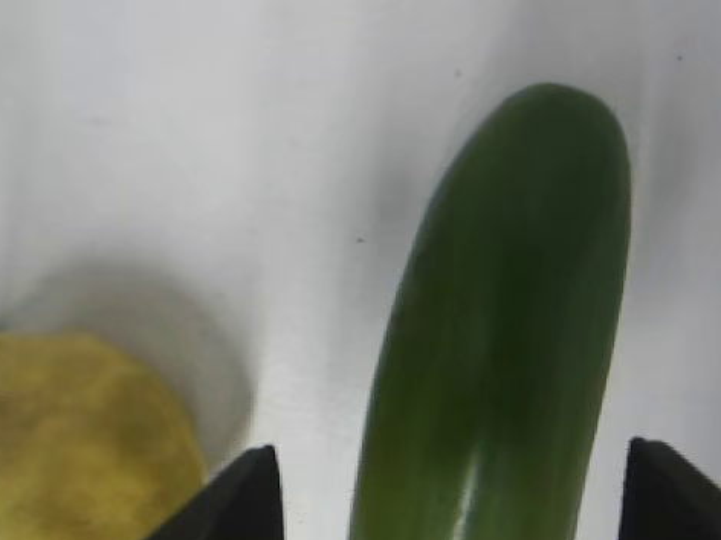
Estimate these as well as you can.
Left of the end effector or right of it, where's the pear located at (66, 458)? Left.
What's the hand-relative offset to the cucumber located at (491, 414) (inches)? 0.3in right, 0.2in up, 0.6in forward.
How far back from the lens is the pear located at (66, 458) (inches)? ~5.1in.
